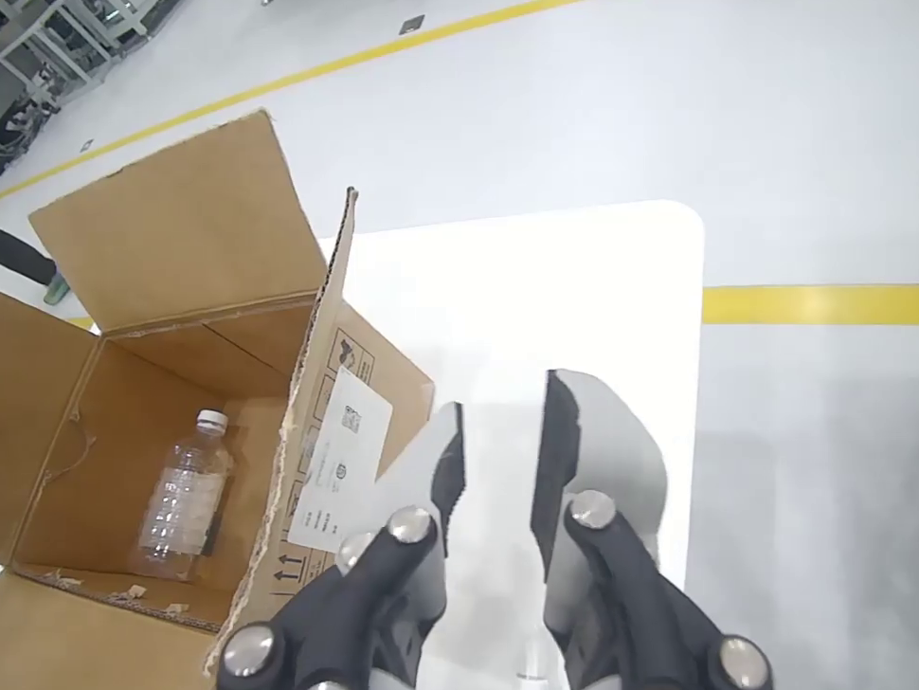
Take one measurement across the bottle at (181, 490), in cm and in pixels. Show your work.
Real span ≈ 6.9 cm
Opposite edges: (158, 483), (219, 503)
Span in pixels = sqrt((219 - 158)^2 + (503 - 483)^2) = 64 px
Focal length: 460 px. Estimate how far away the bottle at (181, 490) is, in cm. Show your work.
Depth = focal length * real span / span in pixels = 460 * 6.9 / 64 = 49.6 cm
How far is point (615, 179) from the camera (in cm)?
129.7
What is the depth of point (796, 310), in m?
0.96
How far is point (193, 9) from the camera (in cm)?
333.0
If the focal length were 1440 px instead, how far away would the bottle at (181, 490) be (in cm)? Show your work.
Depth = focal length * real span / span in pixels = 1440 * 6.9 / 64 = 155.2 cm
